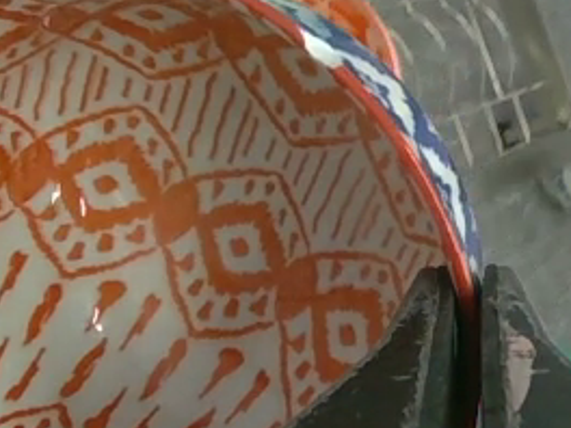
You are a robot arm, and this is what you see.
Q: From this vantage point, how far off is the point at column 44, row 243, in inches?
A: It's roughly 7.8 inches from the lens.
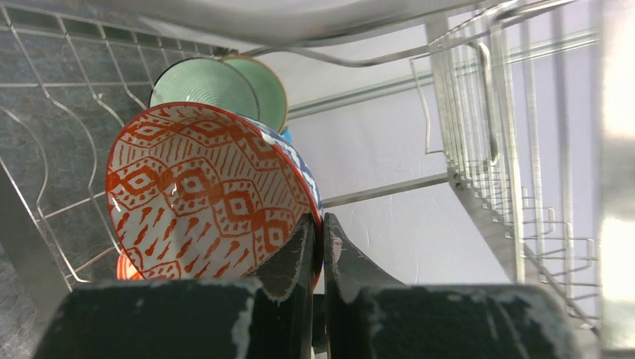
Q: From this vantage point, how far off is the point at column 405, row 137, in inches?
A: It's roughly 32.0 inches from the lens.
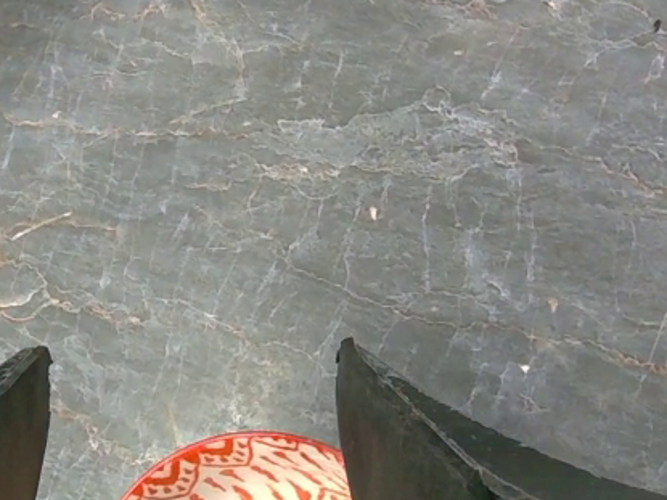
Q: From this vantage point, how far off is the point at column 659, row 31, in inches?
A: It's roughly 11.2 inches from the lens.
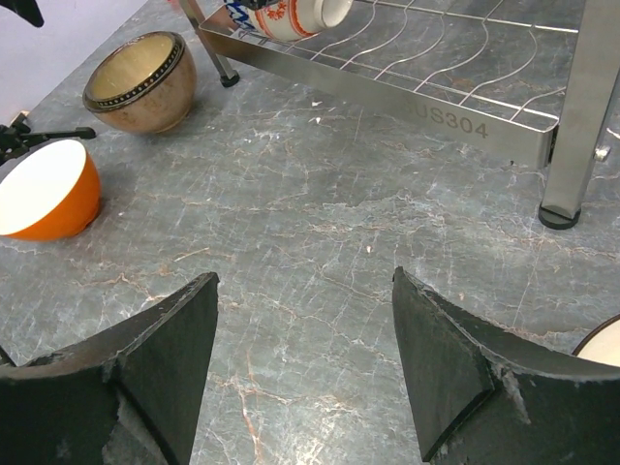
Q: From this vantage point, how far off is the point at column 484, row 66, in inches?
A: It's roughly 14.3 inches from the lens.
